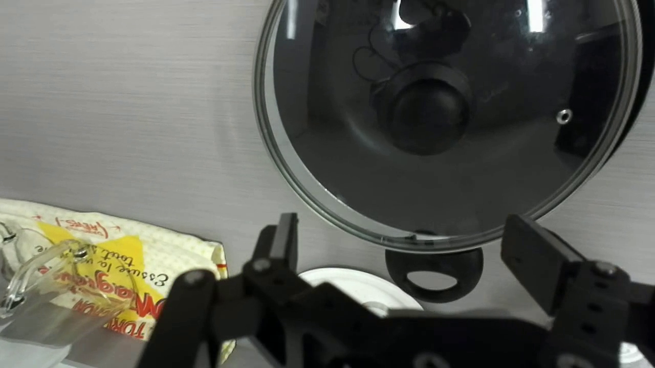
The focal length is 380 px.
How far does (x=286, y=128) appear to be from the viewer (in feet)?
1.023

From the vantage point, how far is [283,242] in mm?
132

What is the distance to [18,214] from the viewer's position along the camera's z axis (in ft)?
2.112

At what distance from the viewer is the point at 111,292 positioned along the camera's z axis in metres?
0.690

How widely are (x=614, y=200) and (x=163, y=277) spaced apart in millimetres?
632

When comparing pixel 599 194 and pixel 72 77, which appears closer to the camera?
pixel 599 194

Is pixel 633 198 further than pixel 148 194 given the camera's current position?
No

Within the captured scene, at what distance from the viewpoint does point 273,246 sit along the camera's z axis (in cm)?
13.1

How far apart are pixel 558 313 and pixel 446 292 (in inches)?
10.81

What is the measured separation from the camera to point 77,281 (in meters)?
0.699

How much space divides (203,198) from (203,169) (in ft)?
0.155

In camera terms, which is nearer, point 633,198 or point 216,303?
point 216,303

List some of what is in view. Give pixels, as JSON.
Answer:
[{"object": "lid", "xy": [490, 174]}]

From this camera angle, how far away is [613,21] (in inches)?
8.65

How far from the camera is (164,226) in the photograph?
576mm

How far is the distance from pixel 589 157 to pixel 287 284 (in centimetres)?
23.7

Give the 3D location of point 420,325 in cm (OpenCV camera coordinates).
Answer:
(2.3, 3.5, 9.3)

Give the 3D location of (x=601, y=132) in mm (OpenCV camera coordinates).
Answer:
(172, -34, 238)
